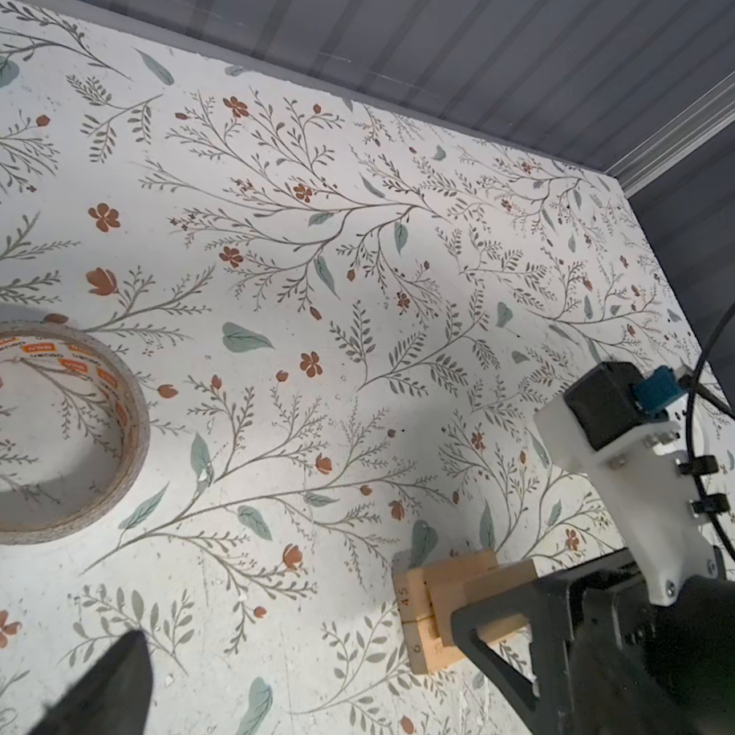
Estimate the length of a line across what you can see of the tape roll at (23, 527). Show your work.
Actual size ≈ 8.7 cm
Edges: (20, 321), (20, 544)
Size in pixels = 544 - 321 = 223 px
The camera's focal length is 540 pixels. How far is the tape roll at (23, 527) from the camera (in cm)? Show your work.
Depth = focal length · actual size / size in pixels = 540 · 8.7 / 223 = 21.1 cm
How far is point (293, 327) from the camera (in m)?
0.348
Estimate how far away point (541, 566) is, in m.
0.388
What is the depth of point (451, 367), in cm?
41.9
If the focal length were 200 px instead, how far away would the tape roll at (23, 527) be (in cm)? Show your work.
Depth = focal length · actual size / size in pixels = 200 · 8.7 / 223 = 7.8 cm
